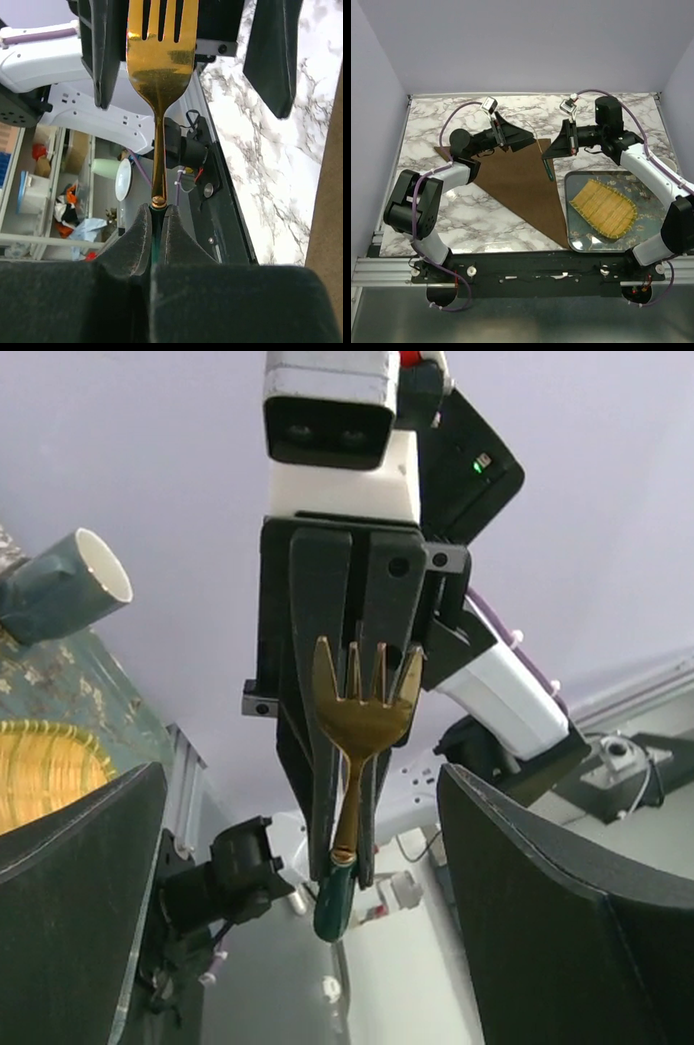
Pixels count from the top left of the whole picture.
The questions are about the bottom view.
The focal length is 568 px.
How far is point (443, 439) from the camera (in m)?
0.25
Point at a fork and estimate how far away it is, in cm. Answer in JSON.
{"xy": [363, 713], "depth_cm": 18.0}
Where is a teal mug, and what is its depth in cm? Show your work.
Pixel: (67, 590)
Endpoints: (4, 626), (116, 557)
Size in the image = √((116 - 4)² + (626 - 557)²) = 132 px
Physical size ≈ 12.8 cm
Depth = focal length × physical size / size in the image = 568 × 12.8 / 132 = 55.1 cm
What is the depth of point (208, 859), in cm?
76.6
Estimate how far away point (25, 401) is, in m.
0.61
